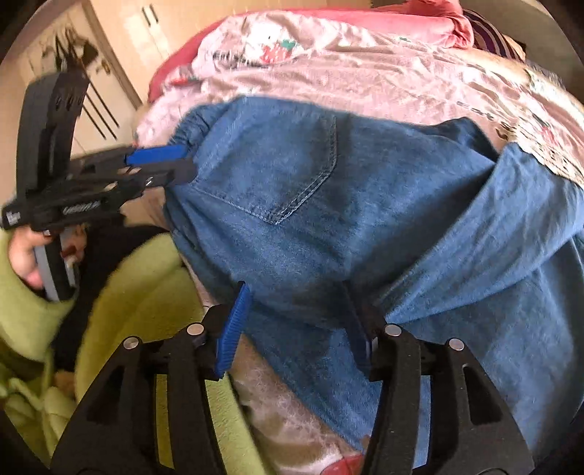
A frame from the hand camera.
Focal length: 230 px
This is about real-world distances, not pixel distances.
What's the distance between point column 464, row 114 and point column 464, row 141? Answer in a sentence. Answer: Point column 464, row 114 and point column 464, row 141 sit about 96 mm from each other.
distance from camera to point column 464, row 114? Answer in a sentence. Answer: The estimated depth of point column 464, row 114 from the camera is 171 mm.
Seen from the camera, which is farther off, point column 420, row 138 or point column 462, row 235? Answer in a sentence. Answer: Of the pair point column 420, row 138 and point column 462, row 235, the one farther out is point column 420, row 138.
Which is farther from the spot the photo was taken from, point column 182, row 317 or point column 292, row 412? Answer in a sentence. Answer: Of point column 182, row 317 and point column 292, row 412, the more distant from the viewpoint is point column 182, row 317.
